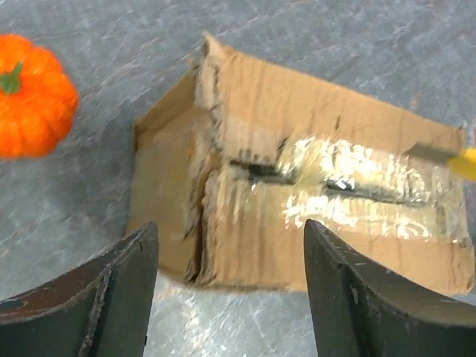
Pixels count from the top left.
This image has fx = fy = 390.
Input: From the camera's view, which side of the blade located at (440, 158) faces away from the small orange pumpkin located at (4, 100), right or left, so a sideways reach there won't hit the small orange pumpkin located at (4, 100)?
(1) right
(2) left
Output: (1) right
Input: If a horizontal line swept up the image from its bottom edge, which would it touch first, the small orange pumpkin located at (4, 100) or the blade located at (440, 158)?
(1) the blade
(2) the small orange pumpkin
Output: (1) the blade
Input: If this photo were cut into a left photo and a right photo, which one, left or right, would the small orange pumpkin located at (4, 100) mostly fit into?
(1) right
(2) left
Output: (2) left
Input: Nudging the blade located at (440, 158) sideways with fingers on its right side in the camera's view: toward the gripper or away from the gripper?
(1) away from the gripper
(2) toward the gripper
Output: (2) toward the gripper
